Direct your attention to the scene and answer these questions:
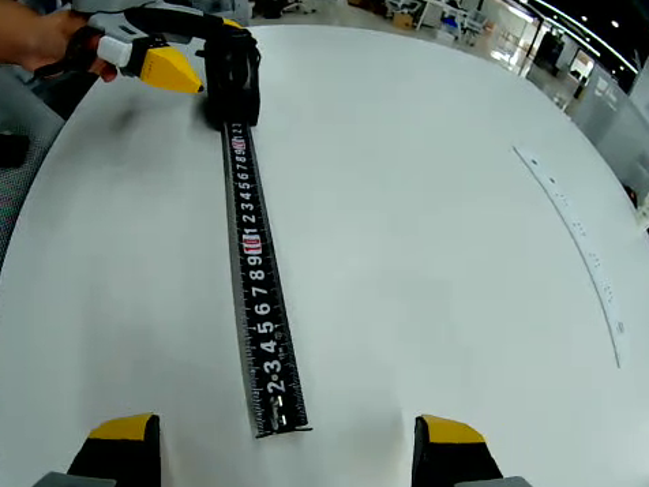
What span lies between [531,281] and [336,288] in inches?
6.70

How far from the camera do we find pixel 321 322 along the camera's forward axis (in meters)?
0.15

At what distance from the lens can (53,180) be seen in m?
0.19

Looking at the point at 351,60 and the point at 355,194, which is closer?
the point at 355,194

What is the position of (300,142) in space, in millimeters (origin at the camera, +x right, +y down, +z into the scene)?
(-18, -86, 234)

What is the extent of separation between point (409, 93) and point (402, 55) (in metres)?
0.17

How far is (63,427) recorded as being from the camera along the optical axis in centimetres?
9.0

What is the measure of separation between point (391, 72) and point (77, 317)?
0.45 metres

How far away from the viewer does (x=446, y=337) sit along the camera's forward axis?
16.0cm

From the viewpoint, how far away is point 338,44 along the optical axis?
0.40 m

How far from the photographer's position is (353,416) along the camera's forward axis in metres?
0.13

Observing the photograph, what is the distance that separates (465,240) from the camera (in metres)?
0.20

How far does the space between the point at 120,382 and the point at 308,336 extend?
11.2 cm

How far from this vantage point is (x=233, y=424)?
118mm

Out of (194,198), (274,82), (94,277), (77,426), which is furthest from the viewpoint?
(274,82)

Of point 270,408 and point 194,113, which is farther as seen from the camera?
point 194,113

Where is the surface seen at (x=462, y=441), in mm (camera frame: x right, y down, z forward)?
(55, 71, 81)

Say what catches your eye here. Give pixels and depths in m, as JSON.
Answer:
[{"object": "blade", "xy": [258, 284], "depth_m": 0.149}]
